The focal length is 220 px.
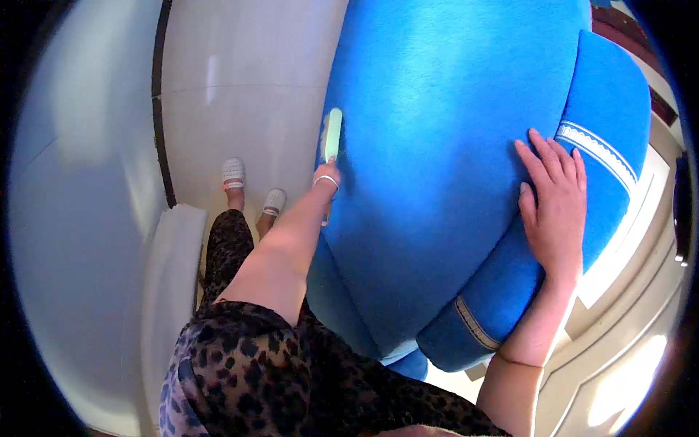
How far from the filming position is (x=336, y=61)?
0.644 metres

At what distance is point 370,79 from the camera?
501 millimetres

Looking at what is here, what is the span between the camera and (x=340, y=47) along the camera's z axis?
61.5 centimetres

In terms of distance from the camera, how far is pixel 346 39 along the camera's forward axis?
58.1 cm

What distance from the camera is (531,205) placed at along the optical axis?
0.611 ft

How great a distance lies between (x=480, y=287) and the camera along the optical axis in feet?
0.977

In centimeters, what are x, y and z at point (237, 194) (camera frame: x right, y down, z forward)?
(-46.3, -4.9, 84.2)

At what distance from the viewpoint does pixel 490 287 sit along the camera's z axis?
28.0 centimetres

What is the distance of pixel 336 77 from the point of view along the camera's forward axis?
65.8cm

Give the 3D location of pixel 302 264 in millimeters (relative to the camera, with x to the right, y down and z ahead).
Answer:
(-71, 86, 323)

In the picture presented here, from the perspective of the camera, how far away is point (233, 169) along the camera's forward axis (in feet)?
2.640

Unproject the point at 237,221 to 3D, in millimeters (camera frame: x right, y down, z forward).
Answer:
(-378, 50, 683)
